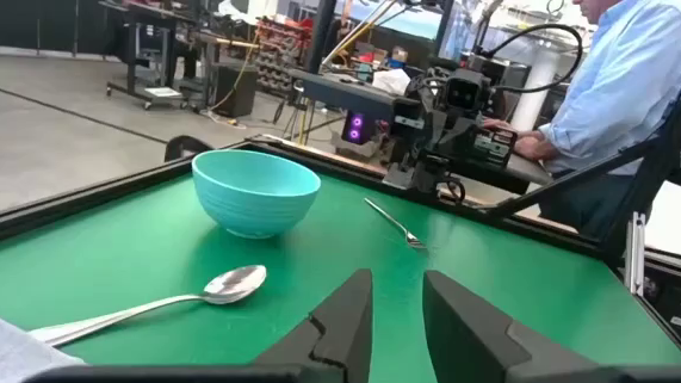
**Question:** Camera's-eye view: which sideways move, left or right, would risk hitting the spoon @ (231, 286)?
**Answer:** left

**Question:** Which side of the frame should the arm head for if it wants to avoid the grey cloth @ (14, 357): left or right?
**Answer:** right

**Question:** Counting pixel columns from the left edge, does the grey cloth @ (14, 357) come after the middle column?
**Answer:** no

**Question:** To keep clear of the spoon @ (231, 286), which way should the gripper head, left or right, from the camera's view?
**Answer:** right

